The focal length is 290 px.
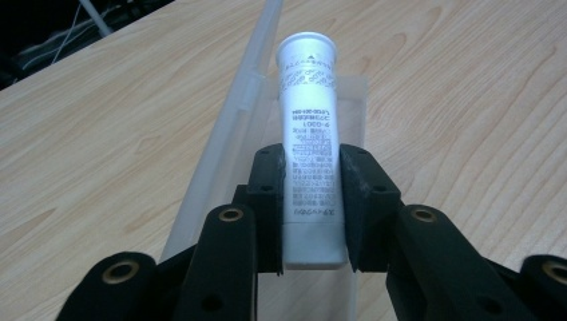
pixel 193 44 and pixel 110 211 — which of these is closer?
pixel 110 211

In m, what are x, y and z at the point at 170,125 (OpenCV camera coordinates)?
(-0.088, -0.028, 0.226)

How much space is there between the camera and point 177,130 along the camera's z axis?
221 mm

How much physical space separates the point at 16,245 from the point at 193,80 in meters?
0.169

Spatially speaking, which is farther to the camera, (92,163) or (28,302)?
(92,163)

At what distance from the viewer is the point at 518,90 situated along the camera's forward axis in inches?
7.59

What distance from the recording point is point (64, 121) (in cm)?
25.0

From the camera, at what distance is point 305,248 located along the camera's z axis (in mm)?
88

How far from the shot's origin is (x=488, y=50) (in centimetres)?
21.8

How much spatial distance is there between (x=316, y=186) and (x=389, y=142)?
0.359ft

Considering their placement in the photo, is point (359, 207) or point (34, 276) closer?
point (359, 207)

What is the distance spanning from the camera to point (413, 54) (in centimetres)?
22.9

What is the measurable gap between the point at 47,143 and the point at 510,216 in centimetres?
32.7

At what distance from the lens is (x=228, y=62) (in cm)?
25.9

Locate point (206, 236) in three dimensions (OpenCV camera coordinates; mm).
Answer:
(-17, 17, 65)

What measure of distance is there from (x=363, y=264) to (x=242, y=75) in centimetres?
7.9

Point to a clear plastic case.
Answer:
[221, 166]

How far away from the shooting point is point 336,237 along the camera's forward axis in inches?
3.51

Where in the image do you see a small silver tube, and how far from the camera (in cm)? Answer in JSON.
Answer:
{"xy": [308, 143], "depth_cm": 10.0}
